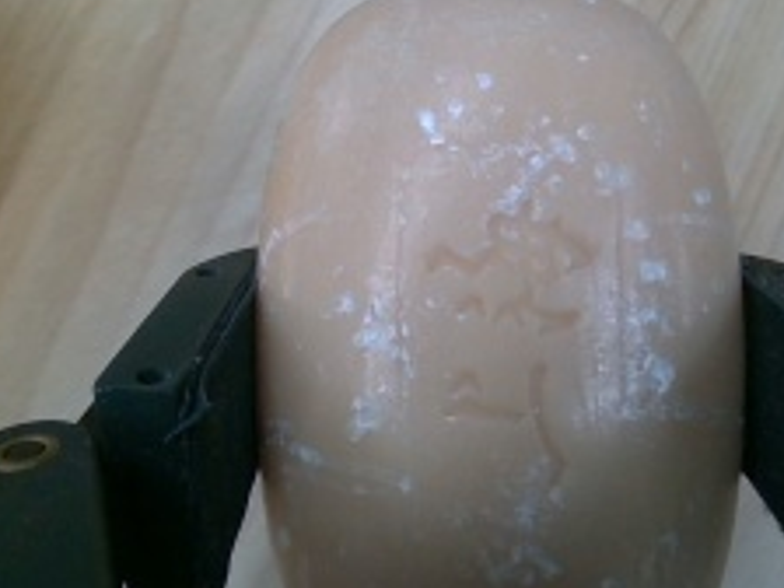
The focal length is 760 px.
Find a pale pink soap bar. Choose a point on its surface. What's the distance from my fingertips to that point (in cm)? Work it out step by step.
Where the fingertips would meet: pixel (481, 344), depth ≈ 11.4 cm
Pale pink soap bar: pixel (502, 348), depth ≈ 7.0 cm
Ahead = object depth − fingertip depth = 7.0 − 11.4 = -4.4 cm
Right of the fingertips ≈ -0.2 cm
Down from the fingertips ≈ -0.3 cm
Distance = √(ahead² + right² + down²) = √((-4.4)² + (-0.2)² + (-0.3)²) = 4.4 cm
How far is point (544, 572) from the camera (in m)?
0.070
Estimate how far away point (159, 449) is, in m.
0.067
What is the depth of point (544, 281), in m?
0.071
